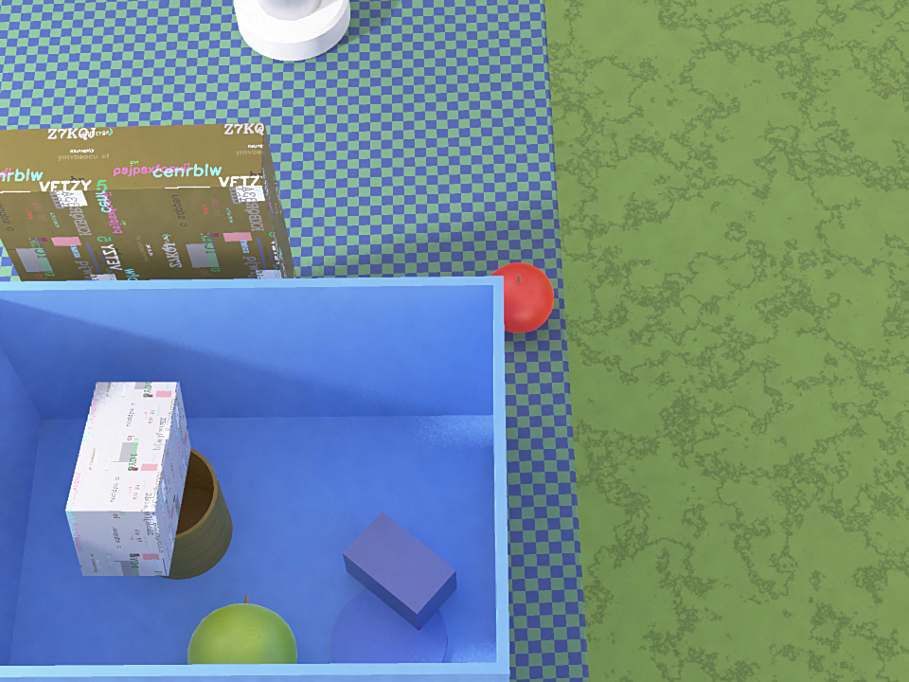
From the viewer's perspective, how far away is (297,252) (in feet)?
4.915

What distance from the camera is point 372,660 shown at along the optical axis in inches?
51.51

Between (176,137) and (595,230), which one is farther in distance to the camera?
(595,230)

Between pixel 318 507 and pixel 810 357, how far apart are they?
1.002m

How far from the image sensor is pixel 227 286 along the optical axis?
1227 millimetres

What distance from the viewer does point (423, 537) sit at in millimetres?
1361

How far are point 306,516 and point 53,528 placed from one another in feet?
0.683

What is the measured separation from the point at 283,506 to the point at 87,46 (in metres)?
0.529

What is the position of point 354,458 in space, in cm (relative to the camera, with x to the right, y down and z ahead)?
(-8.4, 9.9, 139.6)

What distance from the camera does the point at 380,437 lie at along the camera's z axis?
1405 mm

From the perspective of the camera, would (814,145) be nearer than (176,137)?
No

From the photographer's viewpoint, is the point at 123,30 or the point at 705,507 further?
the point at 705,507

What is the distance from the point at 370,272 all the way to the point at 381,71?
223mm

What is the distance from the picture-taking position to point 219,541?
4.370 feet

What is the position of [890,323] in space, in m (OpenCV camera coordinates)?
(0.577, -0.023, 2.208)

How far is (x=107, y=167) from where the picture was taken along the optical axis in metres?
1.177

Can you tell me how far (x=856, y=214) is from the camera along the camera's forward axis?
90.18 inches
